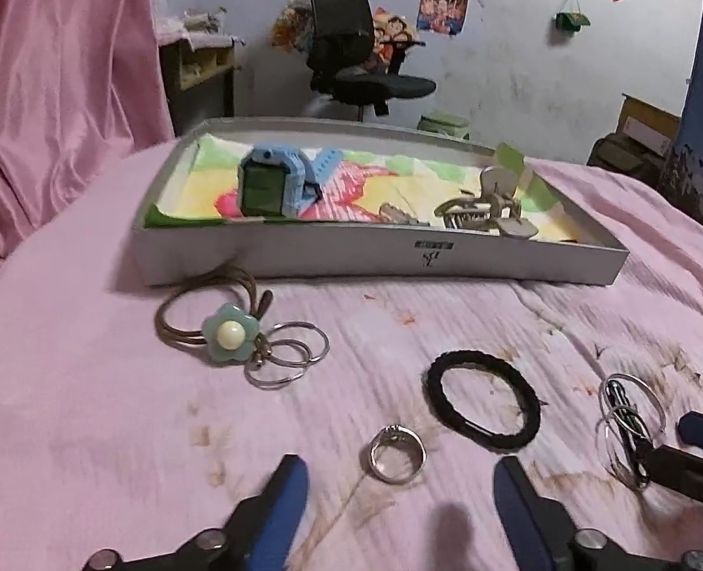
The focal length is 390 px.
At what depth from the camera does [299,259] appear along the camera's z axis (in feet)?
0.68

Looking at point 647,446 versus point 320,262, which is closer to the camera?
point 647,446

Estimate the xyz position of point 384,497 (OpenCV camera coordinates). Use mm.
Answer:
(9, 67, 111)

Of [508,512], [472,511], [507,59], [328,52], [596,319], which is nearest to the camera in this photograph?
[508,512]

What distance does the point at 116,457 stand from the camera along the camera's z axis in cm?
10.5

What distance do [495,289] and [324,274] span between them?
4.08 inches

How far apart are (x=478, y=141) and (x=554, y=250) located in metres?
2.19

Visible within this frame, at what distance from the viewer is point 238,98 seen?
1.83 metres

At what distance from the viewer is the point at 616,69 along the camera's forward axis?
6.074ft

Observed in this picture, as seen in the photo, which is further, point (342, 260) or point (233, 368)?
point (342, 260)

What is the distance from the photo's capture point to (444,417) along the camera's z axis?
0.14 meters

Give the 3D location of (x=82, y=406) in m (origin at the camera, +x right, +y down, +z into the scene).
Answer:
(-0.108, 0.040, 0.122)

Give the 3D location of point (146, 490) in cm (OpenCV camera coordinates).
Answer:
(-6.6, 5.8, 9.6)

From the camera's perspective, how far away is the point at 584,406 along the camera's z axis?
15.7 cm

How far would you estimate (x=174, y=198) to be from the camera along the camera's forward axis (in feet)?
0.88

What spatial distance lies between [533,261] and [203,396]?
0.687ft

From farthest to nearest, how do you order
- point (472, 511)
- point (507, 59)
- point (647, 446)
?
point (507, 59)
point (647, 446)
point (472, 511)

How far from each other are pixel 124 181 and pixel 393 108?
1924 mm

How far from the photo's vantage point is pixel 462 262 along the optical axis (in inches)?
8.98

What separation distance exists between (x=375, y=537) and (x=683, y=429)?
0.15 meters

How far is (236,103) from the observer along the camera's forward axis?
184.4 centimetres

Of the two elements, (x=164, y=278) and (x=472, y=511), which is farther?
(x=164, y=278)

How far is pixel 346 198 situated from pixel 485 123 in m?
2.15
